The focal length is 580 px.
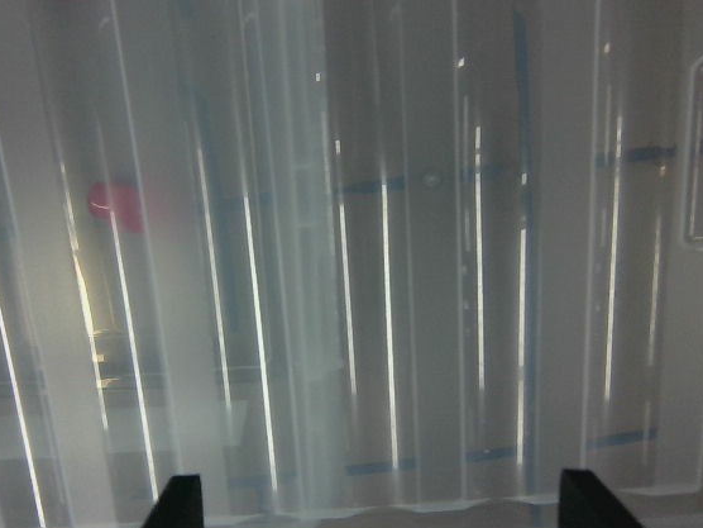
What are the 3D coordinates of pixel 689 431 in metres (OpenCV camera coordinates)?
(0.175, 0.087, 0.305)

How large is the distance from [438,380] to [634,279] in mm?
106

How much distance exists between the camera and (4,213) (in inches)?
10.80

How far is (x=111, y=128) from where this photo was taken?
266mm

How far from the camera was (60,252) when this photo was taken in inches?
10.99

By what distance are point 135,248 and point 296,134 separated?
3.74 inches

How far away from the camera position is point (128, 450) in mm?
306

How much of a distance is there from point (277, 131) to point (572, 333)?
17.3 cm

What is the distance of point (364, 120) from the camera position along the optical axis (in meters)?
0.267

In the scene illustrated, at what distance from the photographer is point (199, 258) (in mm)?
282

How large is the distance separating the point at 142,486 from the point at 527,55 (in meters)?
0.289

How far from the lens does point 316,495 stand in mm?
313

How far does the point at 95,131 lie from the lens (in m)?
0.266

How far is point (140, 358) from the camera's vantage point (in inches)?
11.57

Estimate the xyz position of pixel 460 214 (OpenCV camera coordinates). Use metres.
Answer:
(0.051, -0.023, 0.276)

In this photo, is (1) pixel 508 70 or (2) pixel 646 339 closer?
(1) pixel 508 70

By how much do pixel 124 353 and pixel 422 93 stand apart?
0.193 meters

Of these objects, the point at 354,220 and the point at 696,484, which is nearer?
the point at 354,220

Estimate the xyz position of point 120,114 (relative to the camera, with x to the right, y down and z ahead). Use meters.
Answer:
(-0.105, -0.068, 0.265)

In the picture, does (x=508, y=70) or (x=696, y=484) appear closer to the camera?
(x=508, y=70)

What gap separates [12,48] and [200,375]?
6.86 inches
